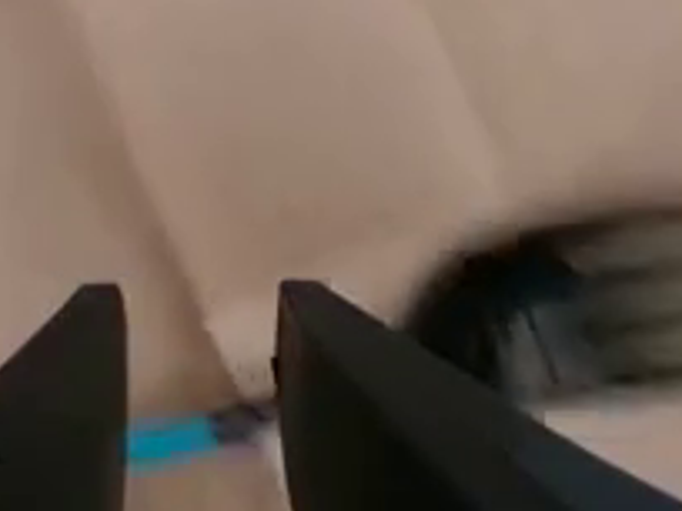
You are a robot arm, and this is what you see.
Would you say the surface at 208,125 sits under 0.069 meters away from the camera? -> No.
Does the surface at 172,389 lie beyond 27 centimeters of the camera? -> No.
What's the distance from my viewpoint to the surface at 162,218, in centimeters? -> 15.1 centimeters.
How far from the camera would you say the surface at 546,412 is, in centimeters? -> 15.7 centimeters.
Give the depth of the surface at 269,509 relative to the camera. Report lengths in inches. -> 6.3 inches.
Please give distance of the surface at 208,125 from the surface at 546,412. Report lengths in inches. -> 2.3 inches.
